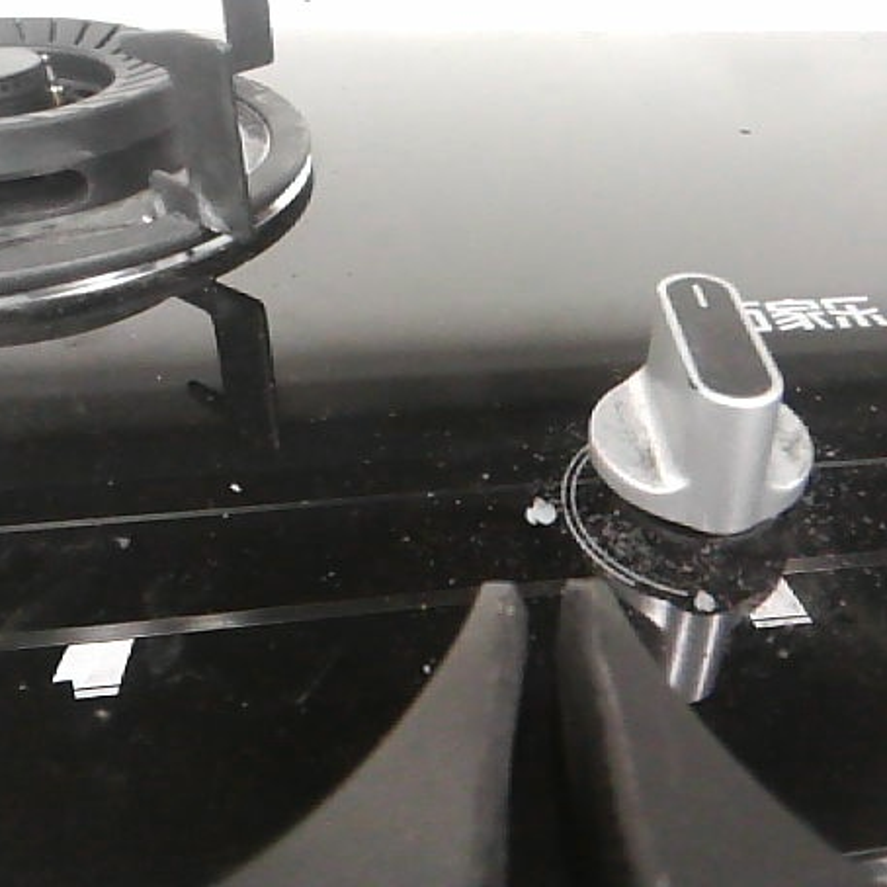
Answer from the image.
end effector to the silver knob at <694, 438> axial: 5.8 centimeters
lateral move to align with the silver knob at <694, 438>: 2.8 centimeters to the right
